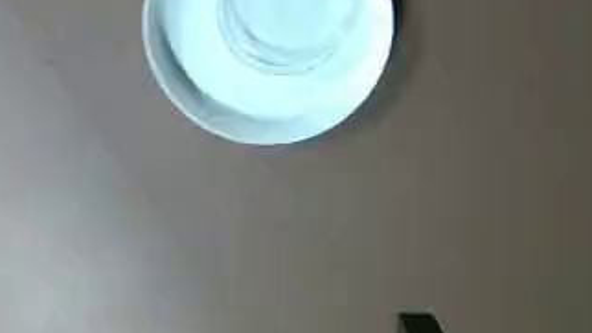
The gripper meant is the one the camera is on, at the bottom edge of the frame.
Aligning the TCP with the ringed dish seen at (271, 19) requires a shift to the right.
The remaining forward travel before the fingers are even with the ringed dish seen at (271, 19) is thirty-nine centimetres.
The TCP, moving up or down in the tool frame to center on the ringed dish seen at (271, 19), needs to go five centimetres up.
